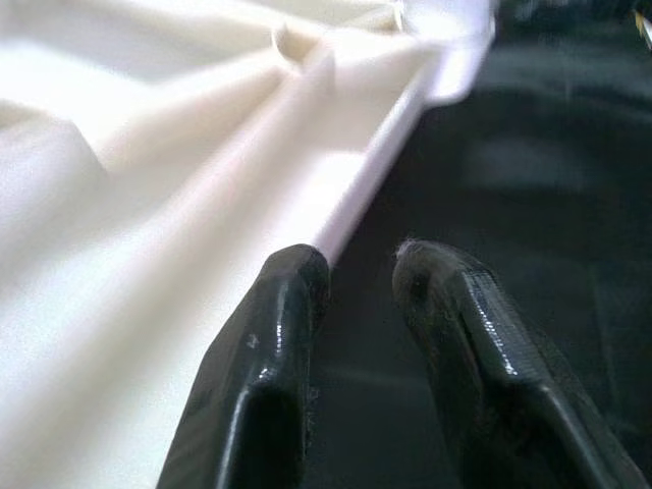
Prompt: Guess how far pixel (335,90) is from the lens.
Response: 21.7 centimeters

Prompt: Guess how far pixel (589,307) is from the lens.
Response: 17.5 centimeters

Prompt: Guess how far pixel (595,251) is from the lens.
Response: 19.0 centimeters

